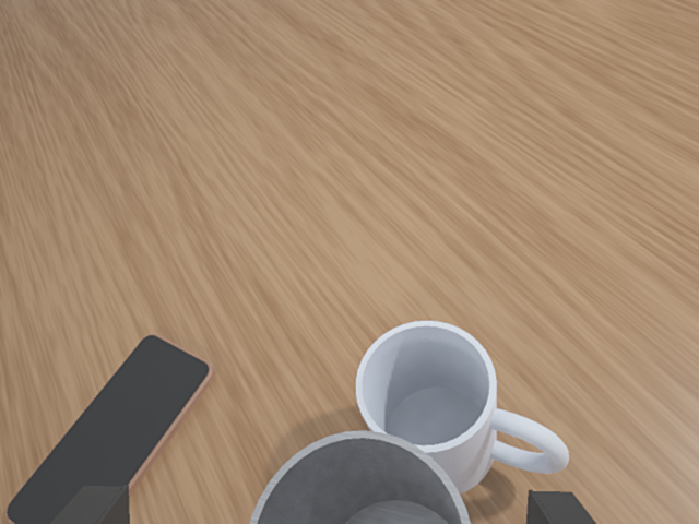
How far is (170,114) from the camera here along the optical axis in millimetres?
590

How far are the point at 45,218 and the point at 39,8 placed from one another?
482 millimetres

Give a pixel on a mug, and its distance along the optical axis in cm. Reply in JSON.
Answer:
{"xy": [445, 400], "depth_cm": 33.9}

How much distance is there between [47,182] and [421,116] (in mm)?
383

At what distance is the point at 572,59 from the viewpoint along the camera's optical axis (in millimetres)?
505

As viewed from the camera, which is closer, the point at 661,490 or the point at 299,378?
the point at 661,490

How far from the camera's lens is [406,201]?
17.55 inches

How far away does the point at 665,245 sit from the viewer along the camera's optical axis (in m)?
0.374

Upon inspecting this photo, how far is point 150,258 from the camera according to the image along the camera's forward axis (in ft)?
1.540

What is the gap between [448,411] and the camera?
33.4cm

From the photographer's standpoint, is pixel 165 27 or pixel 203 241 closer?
pixel 203 241

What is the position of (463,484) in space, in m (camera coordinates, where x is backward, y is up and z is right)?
(-0.296, -0.119, 0.061)

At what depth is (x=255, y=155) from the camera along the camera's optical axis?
1.705 ft

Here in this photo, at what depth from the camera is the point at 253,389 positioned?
1.231 feet

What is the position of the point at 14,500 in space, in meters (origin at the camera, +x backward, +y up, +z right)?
(-0.355, -0.154, -0.216)

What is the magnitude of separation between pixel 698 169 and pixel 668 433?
206mm

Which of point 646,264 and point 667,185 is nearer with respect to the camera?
point 646,264

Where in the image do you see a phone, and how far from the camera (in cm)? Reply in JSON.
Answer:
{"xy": [117, 429], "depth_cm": 37.0}

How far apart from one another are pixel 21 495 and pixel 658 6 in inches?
26.09
